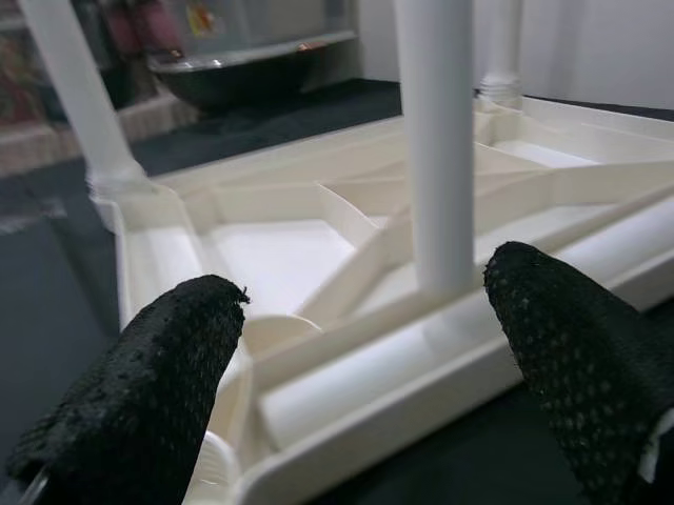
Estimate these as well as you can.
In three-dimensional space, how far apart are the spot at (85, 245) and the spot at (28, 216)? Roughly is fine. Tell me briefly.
I'd say 14 centimeters.
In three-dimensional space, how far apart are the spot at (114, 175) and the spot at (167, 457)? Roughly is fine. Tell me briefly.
I'd say 37 centimeters.
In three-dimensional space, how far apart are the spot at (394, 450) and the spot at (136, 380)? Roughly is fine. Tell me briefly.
I'd say 13 centimeters.
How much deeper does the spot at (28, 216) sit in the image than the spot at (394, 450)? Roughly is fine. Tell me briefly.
That's about 30 centimeters.
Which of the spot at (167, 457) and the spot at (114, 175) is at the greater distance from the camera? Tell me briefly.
The spot at (114, 175) is deeper.
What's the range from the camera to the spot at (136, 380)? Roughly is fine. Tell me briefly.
6 centimeters, roughly.
